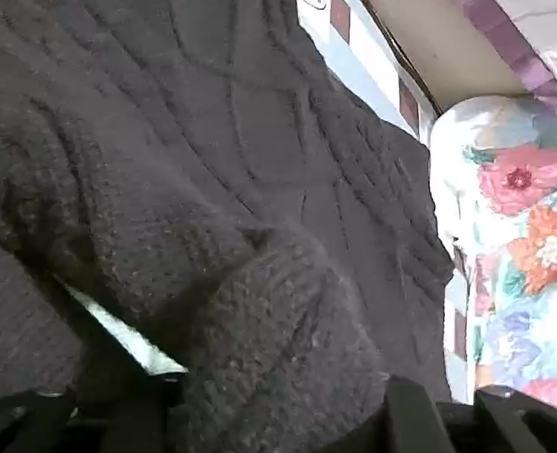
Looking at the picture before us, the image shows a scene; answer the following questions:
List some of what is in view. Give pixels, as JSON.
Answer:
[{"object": "sleeve cuff", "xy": [266, 359]}]

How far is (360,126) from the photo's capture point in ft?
1.71

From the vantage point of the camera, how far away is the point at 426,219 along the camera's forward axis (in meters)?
0.67

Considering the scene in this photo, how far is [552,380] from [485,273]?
22.0cm

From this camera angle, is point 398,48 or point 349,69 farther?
point 398,48

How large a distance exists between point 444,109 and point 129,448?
0.91 meters

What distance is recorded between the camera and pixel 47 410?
86 mm

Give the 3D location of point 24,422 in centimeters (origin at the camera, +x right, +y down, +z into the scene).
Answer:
(-4.1, 3.1, 8.2)

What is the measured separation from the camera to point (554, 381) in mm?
854

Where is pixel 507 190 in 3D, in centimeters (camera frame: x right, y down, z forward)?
(40.4, -6.4, 95.6)

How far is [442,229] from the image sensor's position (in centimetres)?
82.4

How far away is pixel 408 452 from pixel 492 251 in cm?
94.9

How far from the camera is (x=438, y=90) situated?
0.86 m

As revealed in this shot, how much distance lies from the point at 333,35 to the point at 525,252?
591 millimetres

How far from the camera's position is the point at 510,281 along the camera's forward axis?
0.94 meters

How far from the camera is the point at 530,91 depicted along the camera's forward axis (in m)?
0.84

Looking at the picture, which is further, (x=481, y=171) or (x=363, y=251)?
(x=481, y=171)
